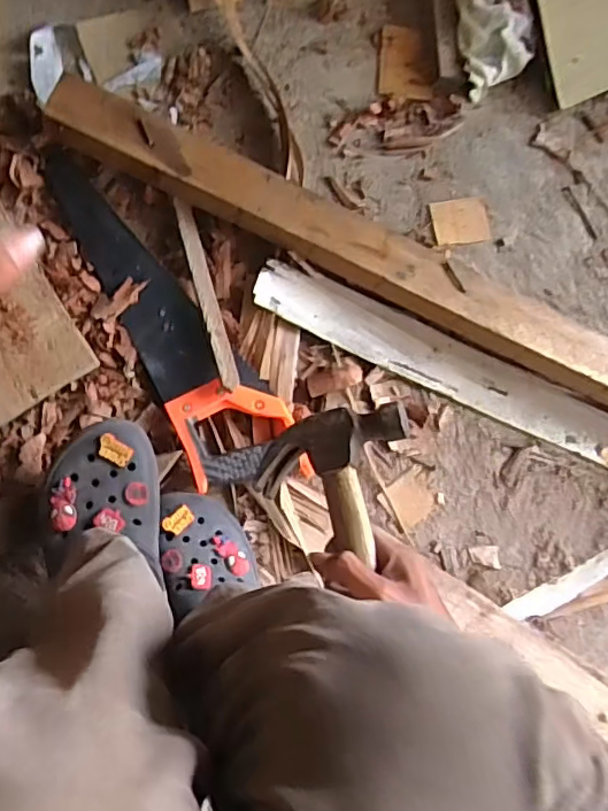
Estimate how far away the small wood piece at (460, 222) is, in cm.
75.5
